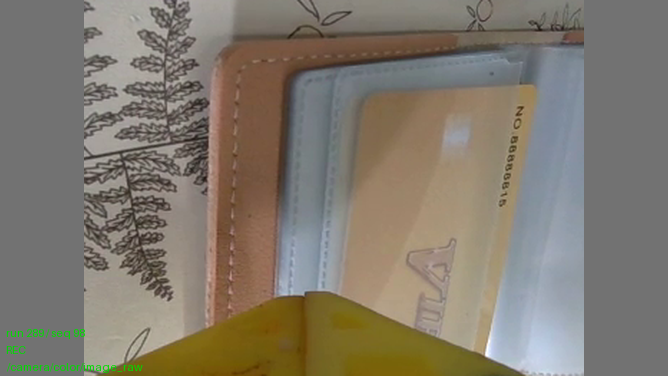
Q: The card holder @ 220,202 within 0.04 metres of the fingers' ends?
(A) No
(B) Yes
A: (B)
